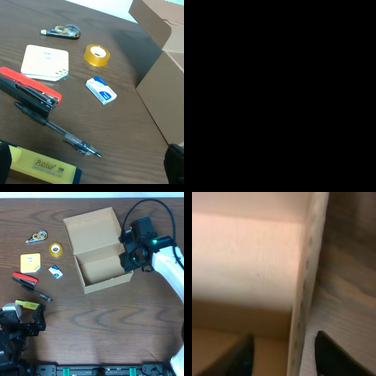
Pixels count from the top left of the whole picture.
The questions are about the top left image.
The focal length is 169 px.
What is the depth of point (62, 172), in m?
0.19
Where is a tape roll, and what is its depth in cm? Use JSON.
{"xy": [96, 55], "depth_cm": 36.2}
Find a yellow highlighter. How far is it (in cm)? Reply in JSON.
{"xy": [36, 166], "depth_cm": 18.9}
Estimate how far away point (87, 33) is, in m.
0.44
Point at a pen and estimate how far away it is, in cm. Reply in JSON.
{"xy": [64, 135], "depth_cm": 23.3}
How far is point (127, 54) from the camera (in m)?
0.43
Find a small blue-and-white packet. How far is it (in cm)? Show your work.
Position in the image: (100, 90)
Endpoints: (90, 79), (111, 101)
Apparent size = sqrt((111 - 90)**2 + (101 - 79)**2) = 30 px
Physical size ~ 5.5 cm
Depth = focal length * physical size / apparent size = 169 * 5.5 / 30 = 31.0 cm
